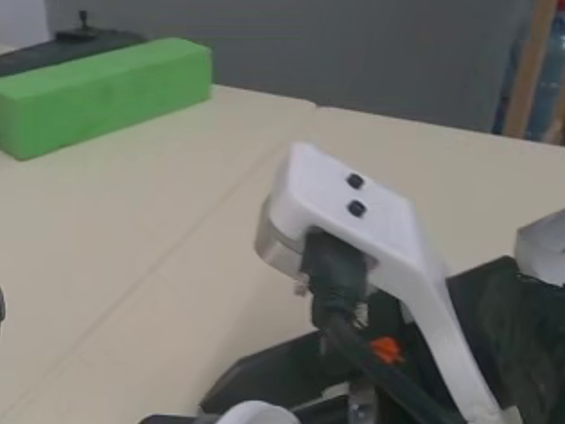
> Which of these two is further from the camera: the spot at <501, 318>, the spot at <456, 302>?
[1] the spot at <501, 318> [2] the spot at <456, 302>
[2]
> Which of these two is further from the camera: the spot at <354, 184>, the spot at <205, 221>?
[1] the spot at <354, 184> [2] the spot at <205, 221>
[2]
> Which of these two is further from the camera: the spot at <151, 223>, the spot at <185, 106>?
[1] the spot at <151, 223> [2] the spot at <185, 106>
[2]
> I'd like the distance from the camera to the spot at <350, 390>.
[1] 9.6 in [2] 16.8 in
[1]
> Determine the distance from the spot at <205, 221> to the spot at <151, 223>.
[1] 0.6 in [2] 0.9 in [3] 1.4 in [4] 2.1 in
[3]
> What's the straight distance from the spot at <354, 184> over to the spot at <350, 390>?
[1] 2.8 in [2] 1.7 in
[1]
